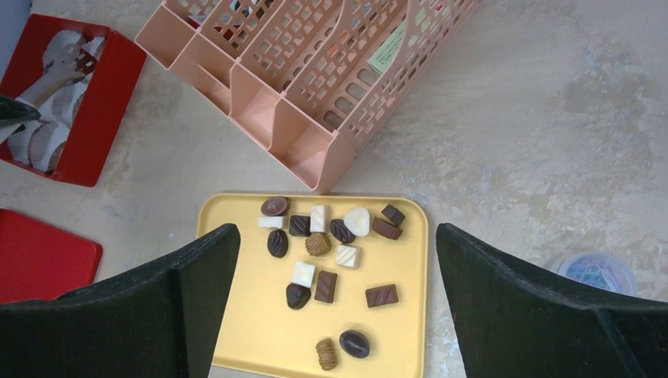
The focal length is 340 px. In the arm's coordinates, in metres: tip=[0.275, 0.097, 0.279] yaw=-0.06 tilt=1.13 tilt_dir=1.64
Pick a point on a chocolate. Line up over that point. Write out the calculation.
Chocolate: at (317, 244)
Going straight down, the gripper lands at: (402, 255)
Offset right in the image ≈ -0.100 m
Offset up in the image ≈ 0.013 m
Image right, in the arm's axes = (cos(yaw), sin(yaw)) = (cos(-0.06), sin(-0.06)) = (0.998, -0.060)
Image up, in the arm's axes = (-sin(yaw), cos(yaw)) = (0.060, 0.998)
Move = offset right × image right + offset up × image up = -0.100 × (0.998, -0.060) + 0.013 × (0.060, 0.998) = (-0.099, 0.019) m
Target = tip + move = (0.275, 0.097) + (-0.099, 0.019) = (0.176, 0.116) m
Distance to move = √((-0.099)² + 0.019²) = 0.101 m
Lined up already (within 0.02 m)? 0.101 ≥ 0.02, so no
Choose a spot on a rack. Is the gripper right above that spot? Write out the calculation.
Rack: at (314, 94)
Going straight down, the gripper lands at: (402, 255)
Offset right in the image ≈ -0.095 m
Offset up in the image ≈ 0.196 m
Image right, in the arm's axes = (cos(yaw), sin(yaw)) = (cos(-0.06), sin(-0.06)) = (0.998, -0.060)
Image up, in the arm's axes = (-sin(yaw), cos(yaw)) = (0.060, 0.998)
Move = offset right × image right + offset up × image up = -0.095 × (0.998, -0.060) + 0.196 × (0.060, 0.998) = (-0.083, 0.201) m
Target = tip + move = (0.275, 0.097) + (-0.083, 0.201) = (0.192, 0.298) m
Distance to move = √((-0.083)² + 0.201²) = 0.217 m
Lined up (within 0.02 m)? 0.217 ≥ 0.02, so no
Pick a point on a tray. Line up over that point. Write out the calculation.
Tray: at (251, 330)
Going straight down, the gripper lands at: (402, 255)
Offset right in the image ≈ -0.196 m
Offset up in the image ≈ -0.092 m
Image right, in the arm's axes = (cos(yaw), sin(yaw)) = (cos(-0.06), sin(-0.06)) = (0.998, -0.060)
Image up, in the arm's axes = (-sin(yaw), cos(yaw)) = (0.060, 0.998)
Move = offset right × image right + offset up × image up = -0.196 × (0.998, -0.060) + (-0.092) × (0.060, 0.998) = (-0.201, -0.080) m
Target = tip + move = (0.275, 0.097) + (-0.201, -0.080) = (0.074, 0.017) m
Distance to move = √((-0.201)² + (-0.080)²) = 0.216 m
Lined up already (within 0.02 m)? 0.216 ≥ 0.02, so no
